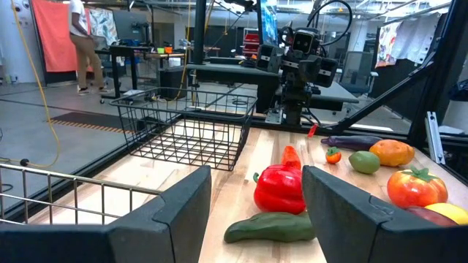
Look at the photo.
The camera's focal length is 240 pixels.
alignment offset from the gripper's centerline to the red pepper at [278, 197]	50 millimeters right, 145 millimeters down
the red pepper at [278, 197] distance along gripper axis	190 millimeters
